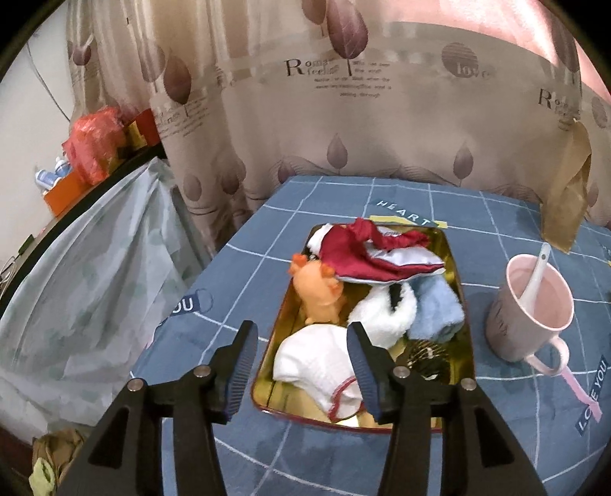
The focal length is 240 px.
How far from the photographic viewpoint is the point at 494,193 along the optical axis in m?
0.388

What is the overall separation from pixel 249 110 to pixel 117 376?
2.726ft

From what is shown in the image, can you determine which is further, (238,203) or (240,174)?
(238,203)

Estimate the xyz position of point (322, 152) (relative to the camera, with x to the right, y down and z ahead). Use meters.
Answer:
(0.047, -0.255, 0.499)

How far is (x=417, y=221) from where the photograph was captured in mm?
355

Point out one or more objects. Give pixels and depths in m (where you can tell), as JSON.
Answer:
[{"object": "orange plush toy", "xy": [319, 294], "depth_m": 0.215}, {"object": "white spoon", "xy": [535, 278]}, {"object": "gold tray", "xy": [464, 305], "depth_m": 0.179}, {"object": "blue cloth", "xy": [437, 309], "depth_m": 0.186}, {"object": "red-and-white cloth", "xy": [355, 254], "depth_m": 0.206}, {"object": "leaf-print curtain", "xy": [344, 115], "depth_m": 0.413}]

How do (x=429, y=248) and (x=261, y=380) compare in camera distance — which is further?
(x=429, y=248)

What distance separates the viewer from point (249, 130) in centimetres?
47.3

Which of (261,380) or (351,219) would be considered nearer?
(261,380)

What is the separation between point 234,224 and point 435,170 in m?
0.618

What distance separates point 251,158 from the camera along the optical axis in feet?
1.710

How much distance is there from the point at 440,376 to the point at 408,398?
14.2 cm

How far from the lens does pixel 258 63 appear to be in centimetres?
36.8

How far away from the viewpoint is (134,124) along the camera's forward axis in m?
0.509

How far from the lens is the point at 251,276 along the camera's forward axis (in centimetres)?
32.7

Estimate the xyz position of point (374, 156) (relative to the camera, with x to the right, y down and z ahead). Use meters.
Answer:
(0.160, -0.233, 0.458)

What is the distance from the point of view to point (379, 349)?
0.295 feet

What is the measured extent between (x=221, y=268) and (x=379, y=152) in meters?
0.397
